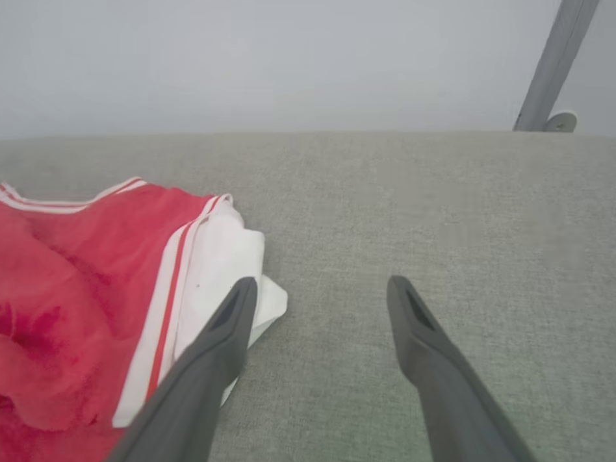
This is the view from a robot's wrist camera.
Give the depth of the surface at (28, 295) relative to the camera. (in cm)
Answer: I'd estimate 17.3cm.
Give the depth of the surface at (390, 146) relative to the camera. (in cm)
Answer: I'd estimate 28.5cm.
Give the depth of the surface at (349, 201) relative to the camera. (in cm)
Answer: I'd estimate 24.4cm.
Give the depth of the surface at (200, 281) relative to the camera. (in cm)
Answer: I'd estimate 18.0cm.
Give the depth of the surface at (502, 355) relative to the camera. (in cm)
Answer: I'd estimate 16.5cm.
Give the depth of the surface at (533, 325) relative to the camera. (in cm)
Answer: I'd estimate 17.3cm.
